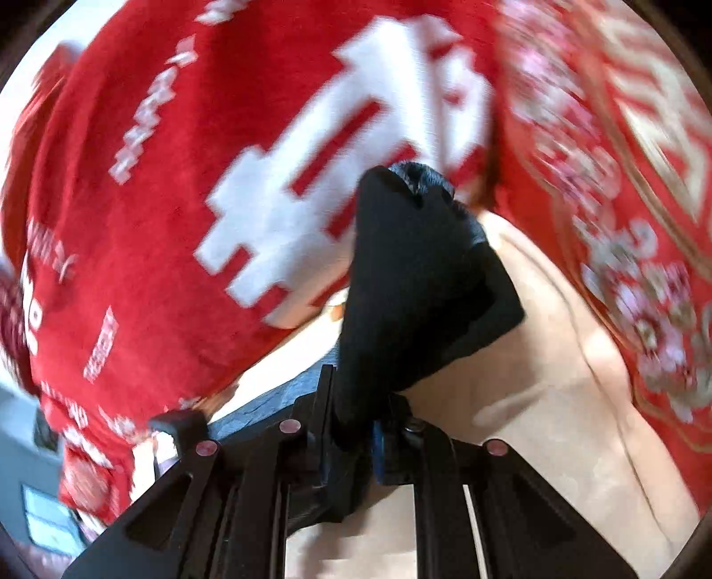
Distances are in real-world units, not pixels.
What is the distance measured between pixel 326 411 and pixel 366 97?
24.3 centimetres

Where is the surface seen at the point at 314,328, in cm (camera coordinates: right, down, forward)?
(-4.7, 3.3, 33.5)

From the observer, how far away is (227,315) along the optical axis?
30.4cm

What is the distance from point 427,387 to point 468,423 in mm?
52

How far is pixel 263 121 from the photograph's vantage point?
0.677ft

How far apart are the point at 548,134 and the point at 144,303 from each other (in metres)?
0.460

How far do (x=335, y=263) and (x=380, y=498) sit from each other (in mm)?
231

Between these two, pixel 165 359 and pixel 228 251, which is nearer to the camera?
pixel 228 251

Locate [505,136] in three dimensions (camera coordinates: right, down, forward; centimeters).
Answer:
(12.1, -13.0, 16.3)

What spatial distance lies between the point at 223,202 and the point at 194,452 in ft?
0.801

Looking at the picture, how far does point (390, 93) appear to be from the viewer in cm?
19.0

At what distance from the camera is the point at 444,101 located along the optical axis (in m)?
0.185

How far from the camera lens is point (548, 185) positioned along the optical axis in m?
0.136

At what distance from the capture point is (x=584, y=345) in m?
0.161

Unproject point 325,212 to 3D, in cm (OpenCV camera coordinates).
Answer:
(-2.5, -8.1, 24.3)

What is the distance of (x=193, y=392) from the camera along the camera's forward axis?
0.384m

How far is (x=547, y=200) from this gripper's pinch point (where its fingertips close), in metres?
0.172

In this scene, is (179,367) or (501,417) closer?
(501,417)

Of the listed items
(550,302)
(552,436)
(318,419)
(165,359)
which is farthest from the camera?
(165,359)

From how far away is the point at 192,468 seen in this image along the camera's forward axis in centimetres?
5.5

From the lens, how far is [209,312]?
30.0 cm

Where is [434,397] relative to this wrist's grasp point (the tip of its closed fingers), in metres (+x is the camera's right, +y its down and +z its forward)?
(0.071, 0.047, 0.093)

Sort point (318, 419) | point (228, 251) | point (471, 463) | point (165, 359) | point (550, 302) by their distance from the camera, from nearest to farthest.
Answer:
point (471, 463) → point (318, 419) → point (550, 302) → point (228, 251) → point (165, 359)

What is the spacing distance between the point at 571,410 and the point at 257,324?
334 millimetres

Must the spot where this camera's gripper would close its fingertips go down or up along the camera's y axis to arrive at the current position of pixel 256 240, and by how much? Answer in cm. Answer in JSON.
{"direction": "up", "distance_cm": 9.7}

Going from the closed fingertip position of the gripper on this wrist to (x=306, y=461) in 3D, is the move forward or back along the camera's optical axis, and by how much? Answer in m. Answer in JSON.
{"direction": "back", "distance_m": 0.061}

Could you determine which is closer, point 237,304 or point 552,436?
point 552,436
